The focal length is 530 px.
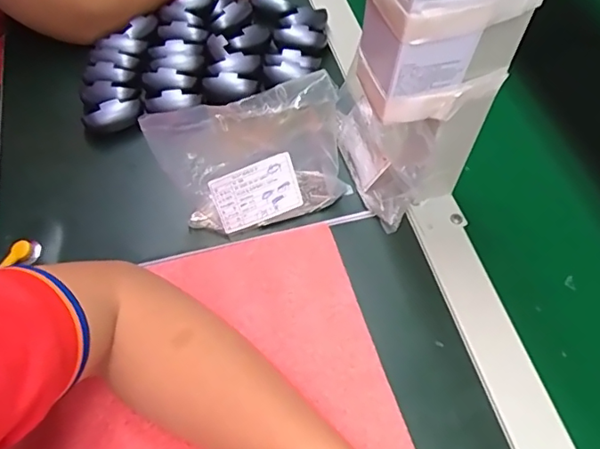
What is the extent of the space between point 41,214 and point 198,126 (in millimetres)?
183

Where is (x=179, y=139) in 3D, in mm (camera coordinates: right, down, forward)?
(-90, -64, 393)

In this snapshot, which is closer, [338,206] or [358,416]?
[358,416]

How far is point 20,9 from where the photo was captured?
50.8 cm

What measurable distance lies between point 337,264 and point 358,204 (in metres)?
0.07

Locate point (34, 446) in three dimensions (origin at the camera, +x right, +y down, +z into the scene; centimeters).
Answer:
(-17.8, 14.8, 35.9)

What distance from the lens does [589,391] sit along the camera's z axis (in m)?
0.40

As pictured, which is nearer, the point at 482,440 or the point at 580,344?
the point at 482,440

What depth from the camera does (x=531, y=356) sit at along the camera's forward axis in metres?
0.41

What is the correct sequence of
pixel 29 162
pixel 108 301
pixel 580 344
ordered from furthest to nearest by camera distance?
pixel 29 162 → pixel 580 344 → pixel 108 301

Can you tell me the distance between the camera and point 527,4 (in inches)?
11.70

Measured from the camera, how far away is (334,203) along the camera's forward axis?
0.47 metres

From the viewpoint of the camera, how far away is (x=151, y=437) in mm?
366

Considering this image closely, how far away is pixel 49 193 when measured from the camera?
18.90 inches

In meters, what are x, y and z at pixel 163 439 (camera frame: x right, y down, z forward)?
(-0.093, 0.145, 0.366)

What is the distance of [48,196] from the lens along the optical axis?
0.48 m

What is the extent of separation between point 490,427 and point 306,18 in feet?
1.38

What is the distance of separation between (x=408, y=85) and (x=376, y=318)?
17.7cm

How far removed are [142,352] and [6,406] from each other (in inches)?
3.17

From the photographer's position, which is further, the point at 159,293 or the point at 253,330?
the point at 253,330

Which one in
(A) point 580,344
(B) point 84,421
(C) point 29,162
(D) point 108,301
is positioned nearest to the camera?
(D) point 108,301

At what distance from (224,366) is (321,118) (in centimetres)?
19.6

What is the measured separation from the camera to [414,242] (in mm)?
453
